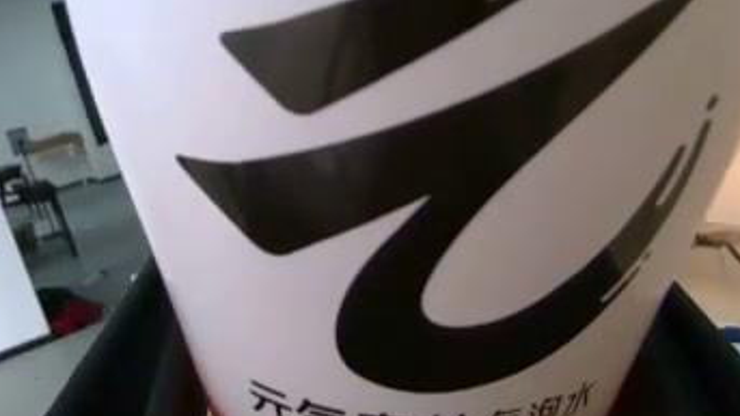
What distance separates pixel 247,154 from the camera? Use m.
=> 0.059
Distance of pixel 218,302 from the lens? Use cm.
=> 7.2
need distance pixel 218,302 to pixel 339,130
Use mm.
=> 26
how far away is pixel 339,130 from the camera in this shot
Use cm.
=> 5.6
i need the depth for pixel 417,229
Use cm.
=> 6.1
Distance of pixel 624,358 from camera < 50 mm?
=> Nope
